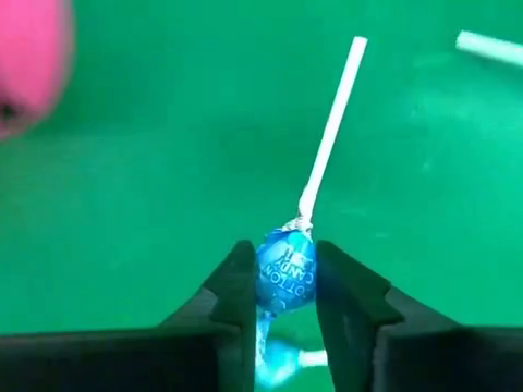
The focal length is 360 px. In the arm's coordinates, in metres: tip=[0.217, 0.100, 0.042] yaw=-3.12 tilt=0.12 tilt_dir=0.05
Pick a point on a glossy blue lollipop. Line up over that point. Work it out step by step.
Glossy blue lollipop: pixel (286, 270)
Spot straight below the gripper: (294, 257)
Error right in the image ~ -0.002 m
Error up in the image ~ 0.007 m, ignoring height (the point only appears below the landing spot because of the viewpoint)
Image right, in the arm's axes = (cos(yaw), sin(yaw)) = (cos(-3.12), sin(-3.12)) = (-1.000, -0.022)
Image up, in the arm's axes = (-sin(yaw), cos(yaw)) = (0.022, -1.000)
Move = error right * image right + error up * image up = -0.002 * (-1.000, -0.022) + 0.007 * (0.022, -1.000) = (0.002, -0.007) m
Goal = tip + move = (0.217, 0.100) + (0.002, -0.007) = (0.219, 0.093) m
Distance to move = sqrt(0.002**2 + (-0.007)**2) = 0.007 m
Already lined up (within 0.02 m)? 0.007 < 0.02, so yes
